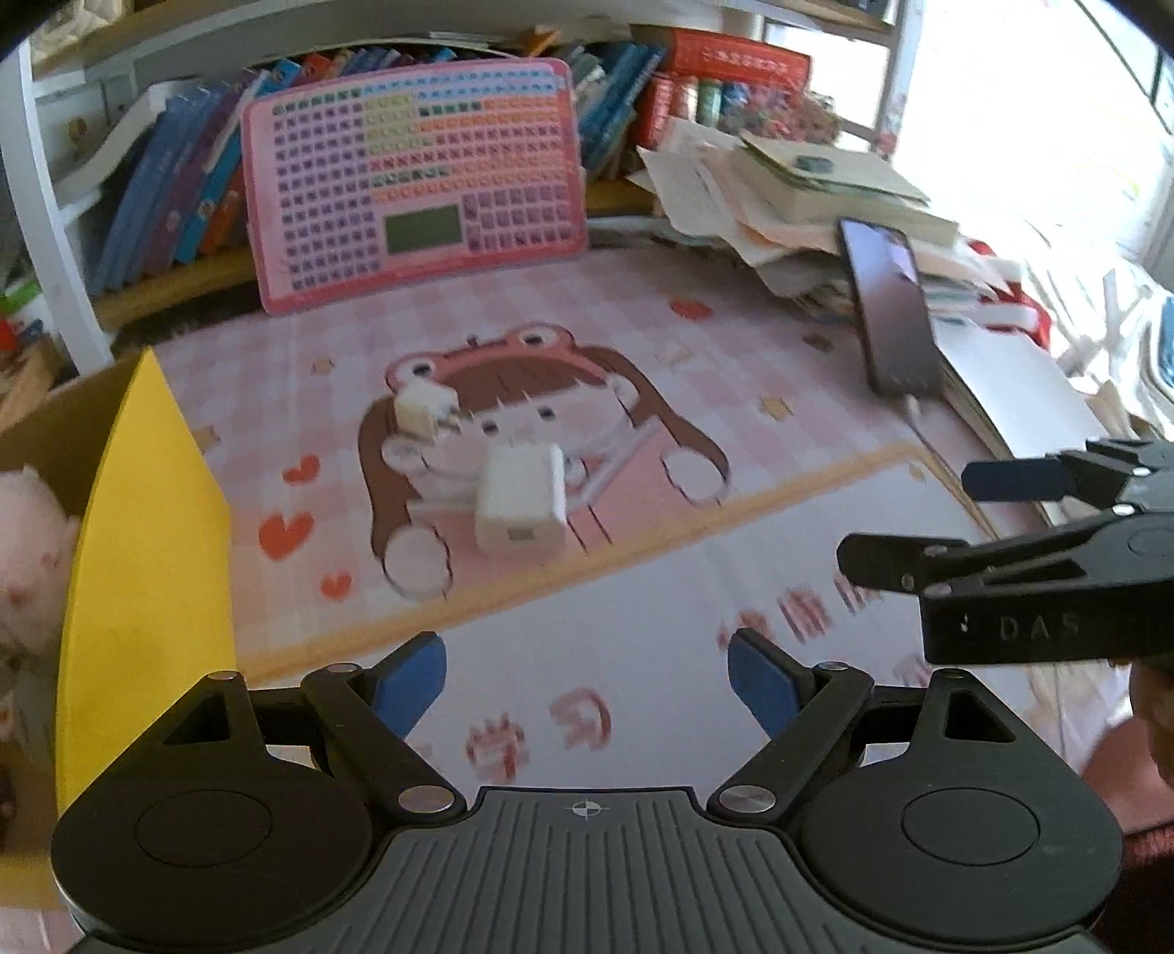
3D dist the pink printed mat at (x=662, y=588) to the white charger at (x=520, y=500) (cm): 7.9
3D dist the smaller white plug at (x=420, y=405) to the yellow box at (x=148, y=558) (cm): 18.0
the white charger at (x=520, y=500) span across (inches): 1.7
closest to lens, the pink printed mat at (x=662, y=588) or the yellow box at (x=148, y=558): yellow box
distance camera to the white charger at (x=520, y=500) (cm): 25.5
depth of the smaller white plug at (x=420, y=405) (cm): 30.2
